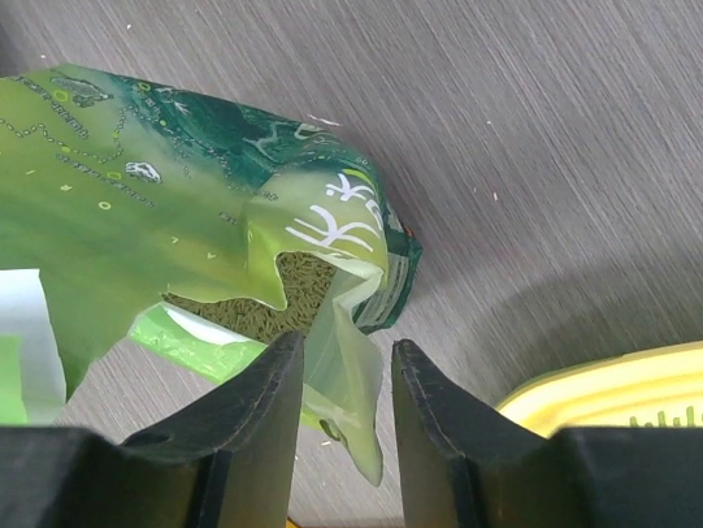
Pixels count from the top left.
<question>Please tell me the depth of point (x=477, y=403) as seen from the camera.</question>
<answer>9.2 centimetres.</answer>
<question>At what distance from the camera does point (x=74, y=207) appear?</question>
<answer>15.7 centimetres.</answer>
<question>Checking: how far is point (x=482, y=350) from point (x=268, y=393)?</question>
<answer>27.8 centimetres.</answer>
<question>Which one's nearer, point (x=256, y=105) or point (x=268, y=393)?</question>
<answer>Point (x=268, y=393).</answer>
